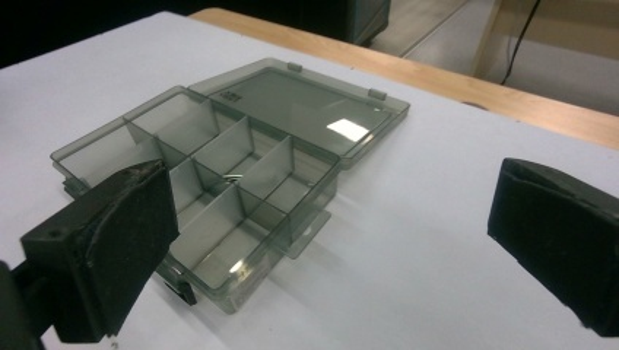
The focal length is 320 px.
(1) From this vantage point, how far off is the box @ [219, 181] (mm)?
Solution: I'd estimate 239 mm.
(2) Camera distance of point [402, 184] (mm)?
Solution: 275 mm from the camera.
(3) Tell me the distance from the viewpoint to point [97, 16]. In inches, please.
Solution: 26.3 in or so.
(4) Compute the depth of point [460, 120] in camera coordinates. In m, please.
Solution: Maybe 0.331 m.
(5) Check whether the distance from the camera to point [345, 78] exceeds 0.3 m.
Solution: Yes.
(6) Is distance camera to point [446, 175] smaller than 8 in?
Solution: No.
